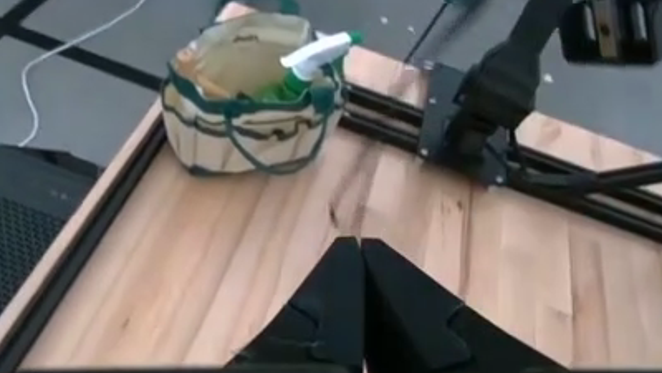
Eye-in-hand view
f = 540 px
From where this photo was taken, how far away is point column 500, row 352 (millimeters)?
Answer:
63 millimeters.
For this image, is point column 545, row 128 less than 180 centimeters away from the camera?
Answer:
Yes.
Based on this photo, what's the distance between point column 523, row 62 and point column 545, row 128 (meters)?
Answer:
0.254 meters.
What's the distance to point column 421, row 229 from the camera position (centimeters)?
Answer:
66.5 centimeters.
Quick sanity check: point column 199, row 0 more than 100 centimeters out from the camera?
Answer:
Yes.
